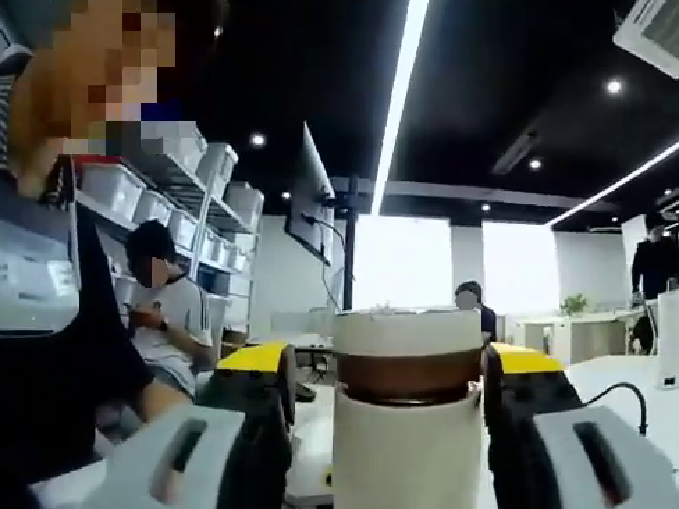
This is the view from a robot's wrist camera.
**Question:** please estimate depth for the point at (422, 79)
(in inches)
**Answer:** 86.8 in.

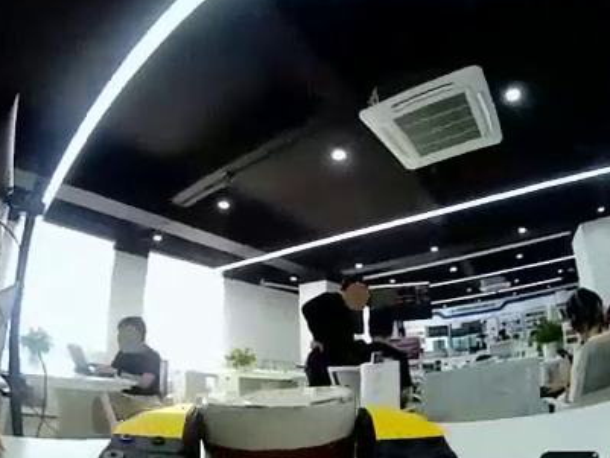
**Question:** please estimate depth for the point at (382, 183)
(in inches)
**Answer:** 143.6 in.

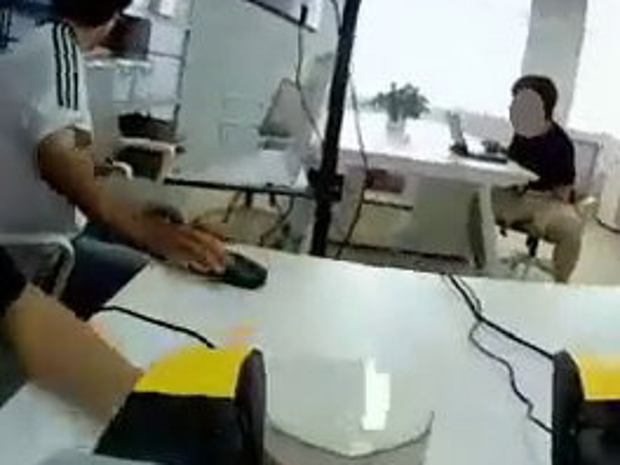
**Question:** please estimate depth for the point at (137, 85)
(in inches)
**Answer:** 117.7 in.

